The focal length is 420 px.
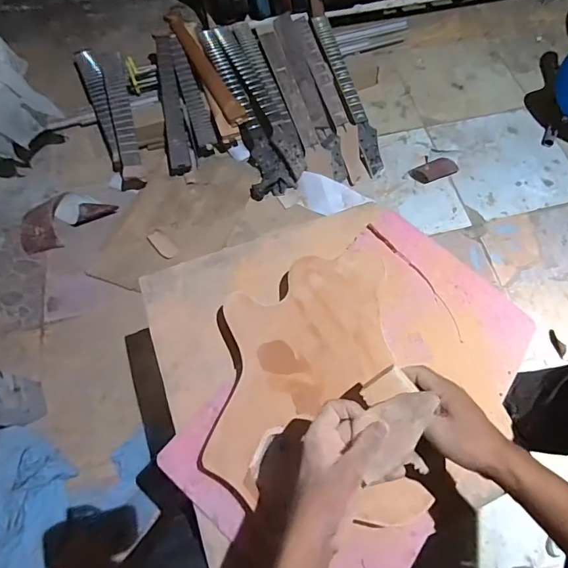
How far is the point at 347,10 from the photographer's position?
4.827 feet

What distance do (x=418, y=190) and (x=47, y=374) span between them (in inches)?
43.33

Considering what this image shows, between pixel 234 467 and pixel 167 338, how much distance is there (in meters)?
0.23

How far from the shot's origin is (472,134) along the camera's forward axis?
1.27 meters

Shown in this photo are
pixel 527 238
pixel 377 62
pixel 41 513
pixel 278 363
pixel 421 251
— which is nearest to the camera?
pixel 278 363

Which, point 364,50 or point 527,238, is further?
point 364,50

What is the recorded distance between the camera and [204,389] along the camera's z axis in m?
0.66

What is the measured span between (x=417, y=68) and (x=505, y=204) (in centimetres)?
63.0

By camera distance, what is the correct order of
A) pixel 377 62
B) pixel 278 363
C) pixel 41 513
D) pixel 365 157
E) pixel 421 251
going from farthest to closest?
1. pixel 377 62
2. pixel 365 157
3. pixel 41 513
4. pixel 421 251
5. pixel 278 363

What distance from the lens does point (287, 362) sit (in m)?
0.61

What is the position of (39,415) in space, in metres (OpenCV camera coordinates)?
(-0.547, 0.296, 1.059)

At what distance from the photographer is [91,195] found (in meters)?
1.30

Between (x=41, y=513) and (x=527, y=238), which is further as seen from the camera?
(x=527, y=238)

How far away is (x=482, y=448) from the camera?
15.85 inches

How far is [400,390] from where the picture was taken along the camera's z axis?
46.2cm

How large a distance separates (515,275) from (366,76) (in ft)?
2.77

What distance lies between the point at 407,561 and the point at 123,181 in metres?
1.20

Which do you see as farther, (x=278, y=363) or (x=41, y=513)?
(x=41, y=513)

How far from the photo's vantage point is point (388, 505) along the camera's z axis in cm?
51.9

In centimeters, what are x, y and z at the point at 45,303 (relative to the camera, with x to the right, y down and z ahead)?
(-62.1, 4.5, 120.9)

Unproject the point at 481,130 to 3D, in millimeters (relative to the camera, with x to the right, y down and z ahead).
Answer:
(650, -504, 1277)

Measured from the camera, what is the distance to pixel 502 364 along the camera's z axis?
61.7cm

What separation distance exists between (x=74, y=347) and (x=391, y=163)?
40.08 inches
